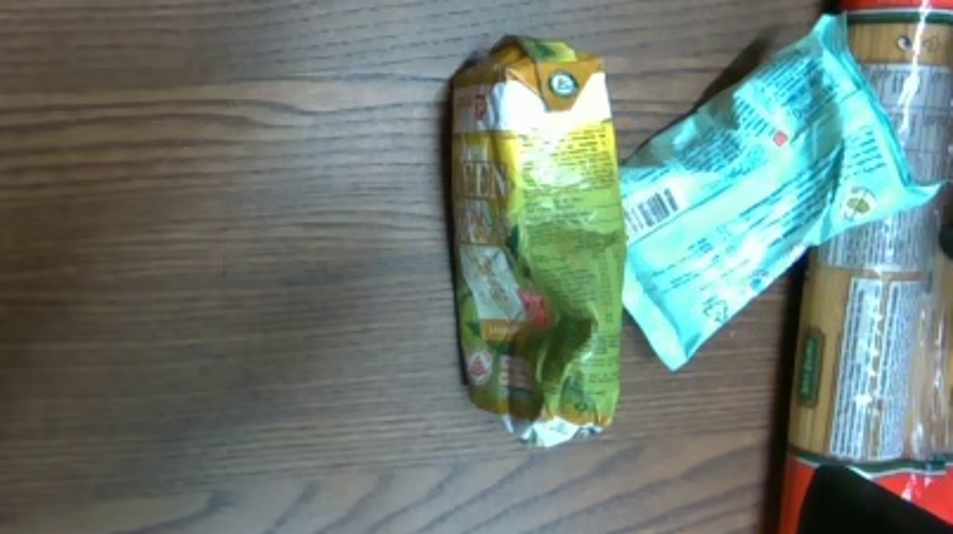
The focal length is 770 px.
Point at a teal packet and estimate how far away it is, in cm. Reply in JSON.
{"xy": [774, 171], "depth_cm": 29.6}
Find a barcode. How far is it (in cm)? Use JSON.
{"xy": [649, 213], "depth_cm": 29.4}
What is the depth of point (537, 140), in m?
0.254
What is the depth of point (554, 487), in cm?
32.8
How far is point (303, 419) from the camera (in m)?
0.310
